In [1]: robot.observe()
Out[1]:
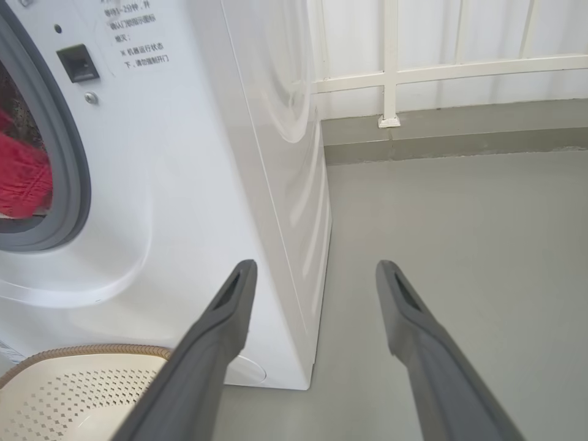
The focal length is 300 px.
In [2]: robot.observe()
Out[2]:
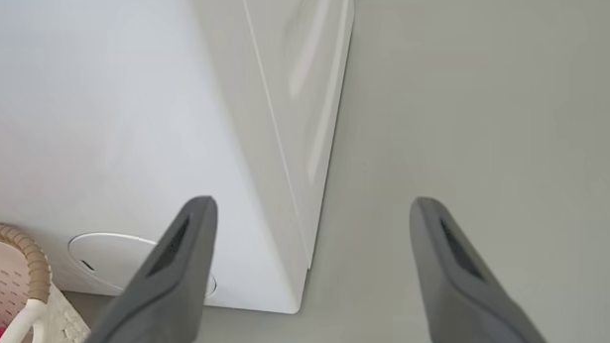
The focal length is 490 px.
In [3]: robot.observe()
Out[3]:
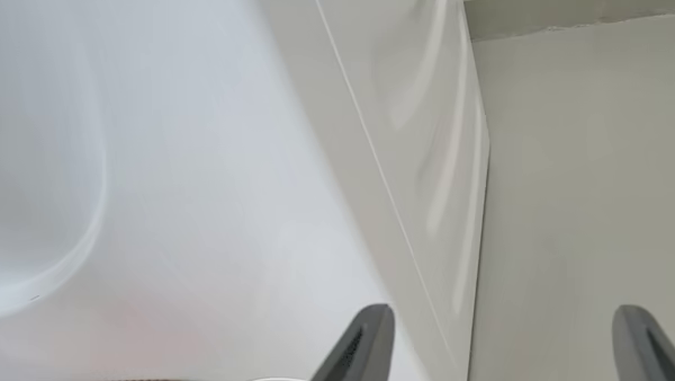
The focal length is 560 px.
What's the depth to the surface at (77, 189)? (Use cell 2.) The depth is 28.8 centimeters.
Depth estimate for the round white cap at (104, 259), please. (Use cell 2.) Around 35.6 centimeters.
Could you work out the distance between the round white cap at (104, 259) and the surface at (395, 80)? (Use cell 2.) Looks like 39.5 centimeters.
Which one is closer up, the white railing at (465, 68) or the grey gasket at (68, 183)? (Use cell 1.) The nearer one is the grey gasket.
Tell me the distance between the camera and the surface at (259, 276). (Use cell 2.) About 34.3 centimeters from the camera.
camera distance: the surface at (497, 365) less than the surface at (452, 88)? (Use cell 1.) Yes.
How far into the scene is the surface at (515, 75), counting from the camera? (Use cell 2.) It's 57.4 centimeters away.
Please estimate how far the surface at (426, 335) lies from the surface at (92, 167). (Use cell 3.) Just about 21.8 centimeters.
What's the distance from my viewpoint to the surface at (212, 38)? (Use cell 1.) It's 19.3 centimeters away.
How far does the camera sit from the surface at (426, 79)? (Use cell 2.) I'd estimate 59.0 centimeters.
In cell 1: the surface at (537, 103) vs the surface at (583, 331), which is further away the surface at (537, 103)
